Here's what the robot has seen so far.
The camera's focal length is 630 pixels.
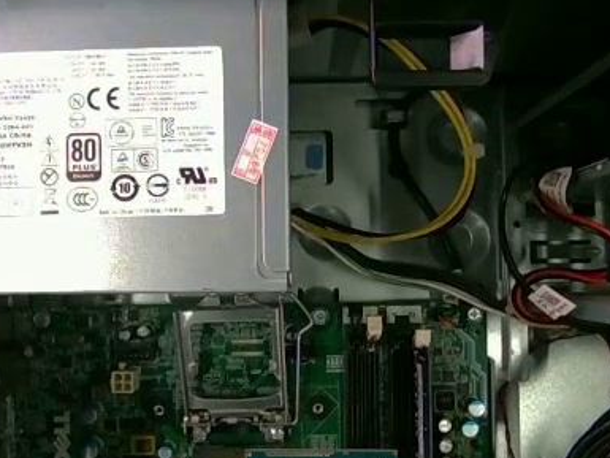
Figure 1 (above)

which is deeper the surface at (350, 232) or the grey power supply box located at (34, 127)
surface at (350, 232)
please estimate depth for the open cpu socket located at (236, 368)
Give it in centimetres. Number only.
29.2
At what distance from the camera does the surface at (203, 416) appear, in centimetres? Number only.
28.8
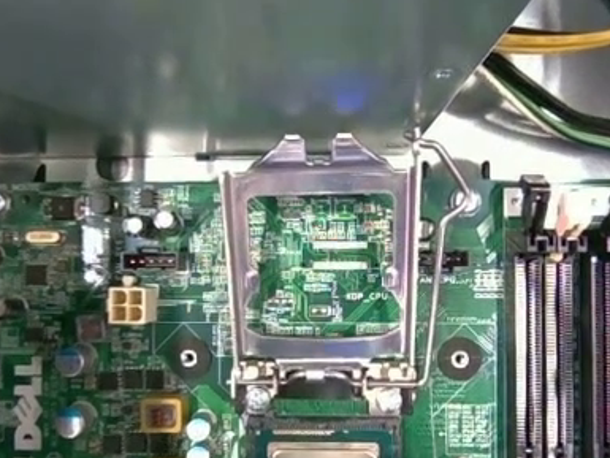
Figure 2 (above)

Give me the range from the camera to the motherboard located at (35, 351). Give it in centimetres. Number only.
17.4
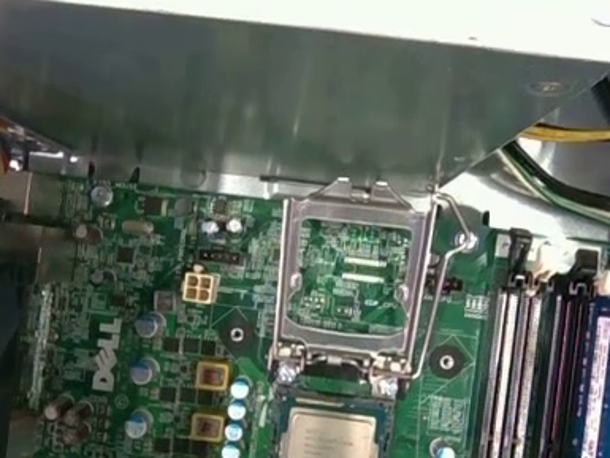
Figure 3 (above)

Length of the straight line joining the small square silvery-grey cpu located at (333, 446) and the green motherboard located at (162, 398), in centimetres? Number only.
6.3
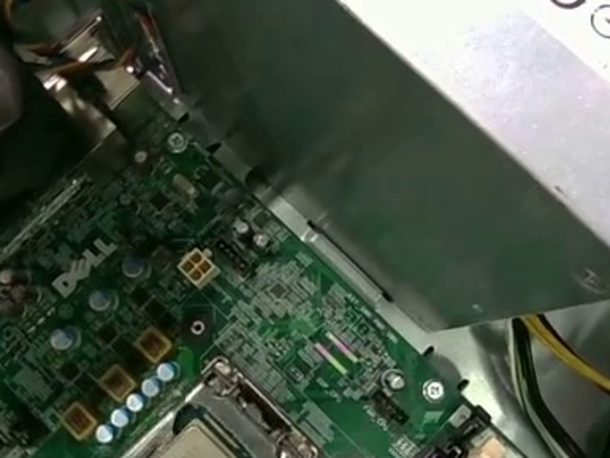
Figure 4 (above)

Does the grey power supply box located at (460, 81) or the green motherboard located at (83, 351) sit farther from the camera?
green motherboard
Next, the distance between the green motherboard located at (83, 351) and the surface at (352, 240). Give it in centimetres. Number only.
10.5
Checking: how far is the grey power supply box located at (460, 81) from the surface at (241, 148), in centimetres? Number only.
15.0
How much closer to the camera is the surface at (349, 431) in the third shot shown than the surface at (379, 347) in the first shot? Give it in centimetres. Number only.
7.6
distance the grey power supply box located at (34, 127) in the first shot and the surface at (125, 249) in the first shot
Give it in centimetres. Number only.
3.9
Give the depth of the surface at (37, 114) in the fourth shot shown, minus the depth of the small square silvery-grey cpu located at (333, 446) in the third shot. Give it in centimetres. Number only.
-4.9
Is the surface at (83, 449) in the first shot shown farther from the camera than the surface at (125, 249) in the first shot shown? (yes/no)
yes
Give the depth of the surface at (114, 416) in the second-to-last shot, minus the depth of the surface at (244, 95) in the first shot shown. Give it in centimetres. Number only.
6.4
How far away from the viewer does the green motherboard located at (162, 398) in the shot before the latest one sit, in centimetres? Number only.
22.2
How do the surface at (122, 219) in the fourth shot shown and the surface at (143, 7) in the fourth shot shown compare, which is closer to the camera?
surface at (143, 7) in the fourth shot shown
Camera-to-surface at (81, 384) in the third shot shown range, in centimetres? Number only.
22.4
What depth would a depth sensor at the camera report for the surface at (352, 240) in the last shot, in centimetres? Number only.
21.6
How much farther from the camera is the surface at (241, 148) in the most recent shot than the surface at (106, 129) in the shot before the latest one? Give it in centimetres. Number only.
6.0
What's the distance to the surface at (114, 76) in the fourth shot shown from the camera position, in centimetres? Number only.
21.5
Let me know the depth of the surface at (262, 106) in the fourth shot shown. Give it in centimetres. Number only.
17.6
